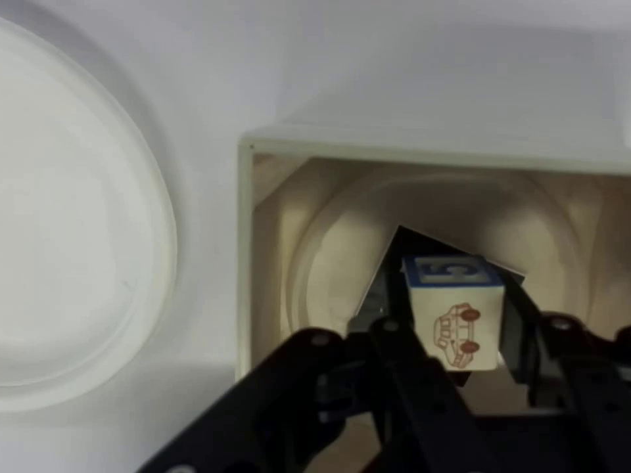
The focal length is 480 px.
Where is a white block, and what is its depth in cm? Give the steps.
Pixel: (459, 332)
Edges: (453, 256), (458, 371)
Apparent size = √((458 - 453)² + (371 - 256)²) = 115 px
Physical size ≈ 3.9 cm
Depth = focal length × physical size / apparent size = 480 × 3.9 / 115 = 16.3 cm
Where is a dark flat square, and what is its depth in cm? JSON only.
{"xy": [422, 244], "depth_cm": 18.8}
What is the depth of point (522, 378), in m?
0.14
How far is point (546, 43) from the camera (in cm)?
17.1
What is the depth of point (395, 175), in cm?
17.9
